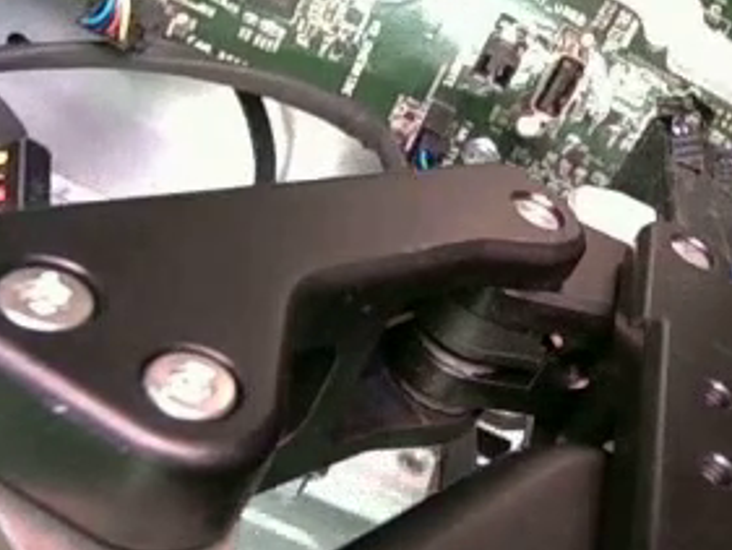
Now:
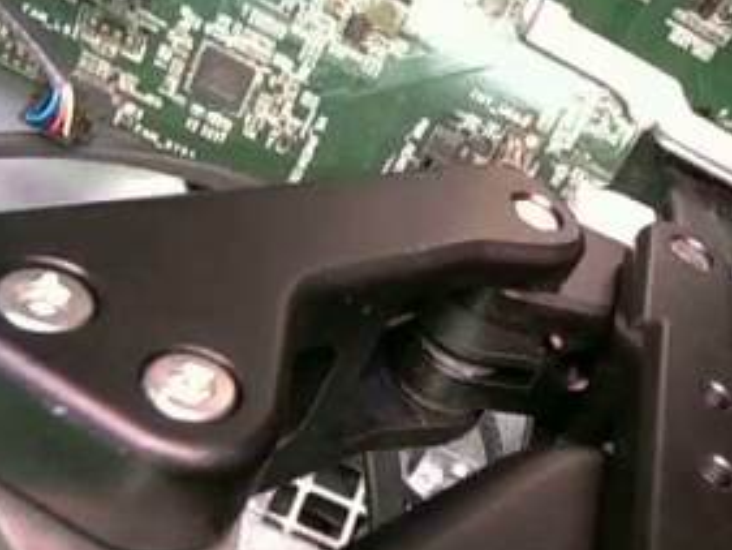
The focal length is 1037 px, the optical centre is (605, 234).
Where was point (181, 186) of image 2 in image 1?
[232, 104]
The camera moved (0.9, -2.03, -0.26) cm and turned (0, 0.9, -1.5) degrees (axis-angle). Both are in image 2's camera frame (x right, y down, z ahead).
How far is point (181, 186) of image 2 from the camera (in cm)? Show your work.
In image 1: (232, 104)
Lens distortion: small
Corrected for the turn = (232, 104) rotated by (0, -0.9, 1.5) degrees = (217, 93)
Shift in y = 93 - 186 = -93 px
Pixels from centre = 93 - 234 = -141 px
Depth = (focal length · move down - pixels from centre · move ahead) / shift = (1037 · (-2.03) - (-141) · (-0.26)) / (-93) = (-2105.11 - 36.66) / (-93) = -2141.77 / (-93) = 23.0 cm
